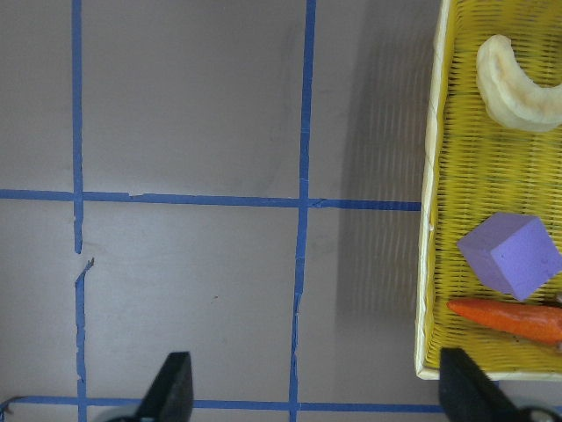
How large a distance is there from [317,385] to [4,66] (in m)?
0.488

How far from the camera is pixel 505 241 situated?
382 mm

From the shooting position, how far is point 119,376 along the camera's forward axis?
0.469 metres

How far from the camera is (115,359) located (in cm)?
46.7

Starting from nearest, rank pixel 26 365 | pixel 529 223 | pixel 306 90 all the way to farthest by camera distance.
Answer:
pixel 529 223 → pixel 306 90 → pixel 26 365

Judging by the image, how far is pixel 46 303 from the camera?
45.7cm

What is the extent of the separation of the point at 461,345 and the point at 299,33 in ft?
1.221

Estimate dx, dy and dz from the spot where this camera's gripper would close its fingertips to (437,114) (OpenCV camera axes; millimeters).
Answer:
(132, -149, 218)

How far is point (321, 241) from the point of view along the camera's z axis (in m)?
0.454

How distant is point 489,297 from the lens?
452mm

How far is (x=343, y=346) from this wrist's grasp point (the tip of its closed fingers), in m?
0.329

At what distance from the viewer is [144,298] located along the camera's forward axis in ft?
1.503

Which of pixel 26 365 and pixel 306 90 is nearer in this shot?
pixel 306 90

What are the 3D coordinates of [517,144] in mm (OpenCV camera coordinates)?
(254, -73, 439)

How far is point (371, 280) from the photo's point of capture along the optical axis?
46.1 cm

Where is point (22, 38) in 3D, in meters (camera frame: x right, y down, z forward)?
(-0.270, -0.181, 0.421)

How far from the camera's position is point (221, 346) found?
0.466m

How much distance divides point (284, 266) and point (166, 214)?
5.63 inches

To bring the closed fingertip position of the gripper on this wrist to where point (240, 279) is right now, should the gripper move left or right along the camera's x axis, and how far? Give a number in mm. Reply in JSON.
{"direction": "left", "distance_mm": 59}

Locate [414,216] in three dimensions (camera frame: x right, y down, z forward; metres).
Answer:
(0.148, 0.005, 0.453)

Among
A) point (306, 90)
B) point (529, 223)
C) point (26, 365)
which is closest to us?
point (529, 223)

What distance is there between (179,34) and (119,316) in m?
0.315

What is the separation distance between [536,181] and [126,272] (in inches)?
18.21

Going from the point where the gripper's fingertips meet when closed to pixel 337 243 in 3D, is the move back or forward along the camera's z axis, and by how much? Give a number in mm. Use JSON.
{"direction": "forward", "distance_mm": 294}

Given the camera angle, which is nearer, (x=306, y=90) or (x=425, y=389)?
(x=306, y=90)

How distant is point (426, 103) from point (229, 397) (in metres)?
0.399

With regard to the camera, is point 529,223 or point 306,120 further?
point 306,120
